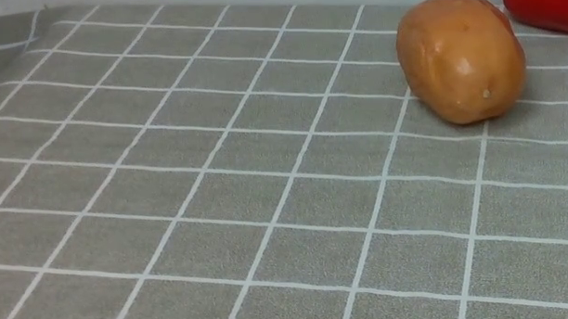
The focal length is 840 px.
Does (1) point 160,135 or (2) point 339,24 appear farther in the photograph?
(2) point 339,24

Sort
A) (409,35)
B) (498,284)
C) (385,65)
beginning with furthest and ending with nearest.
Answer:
(385,65), (409,35), (498,284)

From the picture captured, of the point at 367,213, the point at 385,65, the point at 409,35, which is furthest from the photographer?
the point at 385,65

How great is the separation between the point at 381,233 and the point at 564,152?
0.105 meters

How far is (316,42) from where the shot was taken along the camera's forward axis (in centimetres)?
51.8

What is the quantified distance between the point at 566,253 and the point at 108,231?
200 millimetres

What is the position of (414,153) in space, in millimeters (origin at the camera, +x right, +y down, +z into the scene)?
(64, -3, 406)

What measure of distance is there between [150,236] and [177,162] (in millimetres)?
56

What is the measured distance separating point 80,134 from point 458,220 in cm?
20.8

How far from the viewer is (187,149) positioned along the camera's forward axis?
433mm

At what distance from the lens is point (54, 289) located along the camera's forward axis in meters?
0.358

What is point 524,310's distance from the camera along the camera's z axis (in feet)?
1.022

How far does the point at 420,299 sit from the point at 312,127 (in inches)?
5.44

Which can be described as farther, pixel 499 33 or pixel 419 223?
pixel 499 33

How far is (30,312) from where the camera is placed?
0.350m

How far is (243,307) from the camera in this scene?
0.335 metres

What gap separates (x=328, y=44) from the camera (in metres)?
0.514

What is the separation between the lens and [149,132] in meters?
0.451

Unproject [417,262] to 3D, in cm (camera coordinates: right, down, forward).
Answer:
(5.5, 4.3, 34.2)

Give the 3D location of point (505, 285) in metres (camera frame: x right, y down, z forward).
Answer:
(0.088, 0.050, 0.324)

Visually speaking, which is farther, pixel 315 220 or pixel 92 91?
pixel 92 91

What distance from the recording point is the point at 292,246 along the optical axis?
0.361 metres

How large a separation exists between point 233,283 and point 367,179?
0.086m
